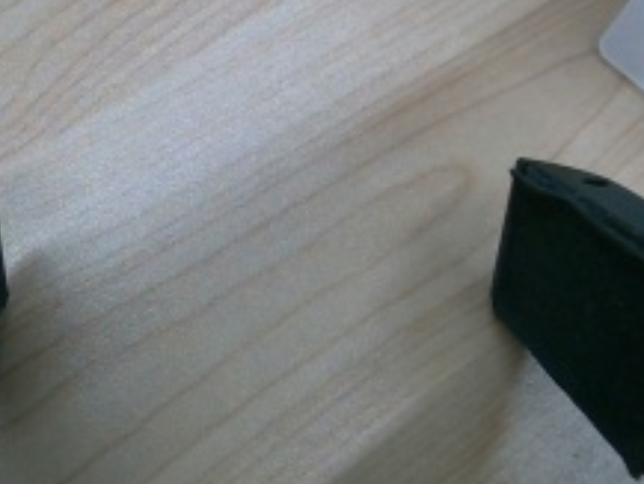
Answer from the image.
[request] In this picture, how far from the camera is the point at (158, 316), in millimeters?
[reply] 99 millimeters
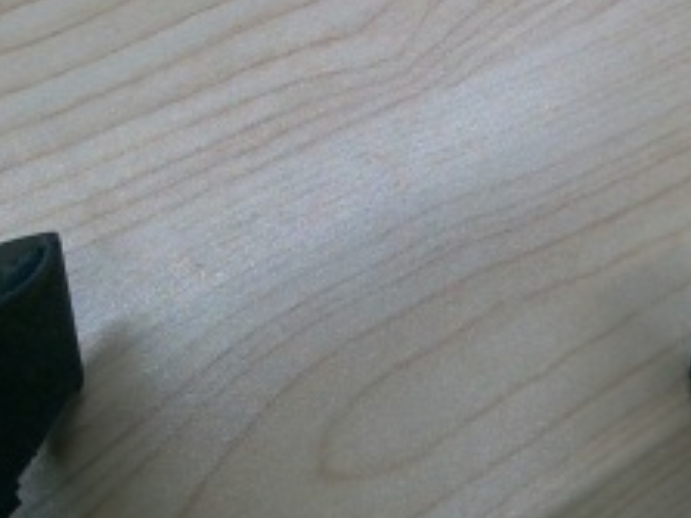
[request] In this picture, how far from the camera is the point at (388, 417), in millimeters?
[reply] 95 millimeters
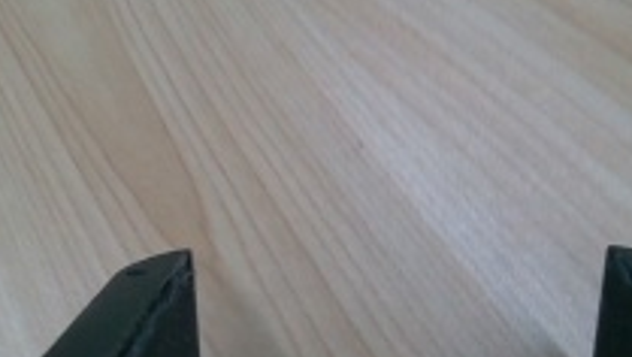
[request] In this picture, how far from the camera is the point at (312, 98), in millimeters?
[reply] 142 millimeters
